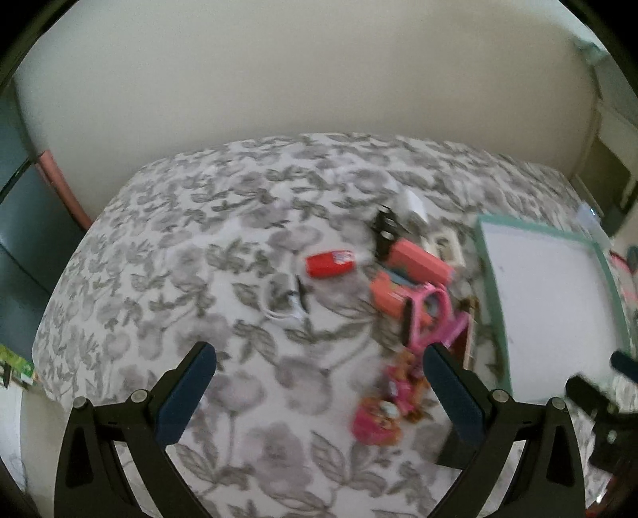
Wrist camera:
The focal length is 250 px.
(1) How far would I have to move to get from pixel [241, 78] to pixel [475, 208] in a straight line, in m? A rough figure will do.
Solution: 0.57m or so.
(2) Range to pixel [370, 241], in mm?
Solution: I'd estimate 294mm.
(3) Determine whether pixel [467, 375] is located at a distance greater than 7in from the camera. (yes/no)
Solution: No.
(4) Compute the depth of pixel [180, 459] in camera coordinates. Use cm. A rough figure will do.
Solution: Maybe 17cm.
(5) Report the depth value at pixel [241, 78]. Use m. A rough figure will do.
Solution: Its depth is about 0.42m.
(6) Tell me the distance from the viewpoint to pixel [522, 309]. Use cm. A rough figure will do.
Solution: Pixel [522, 309] sits about 21cm away.
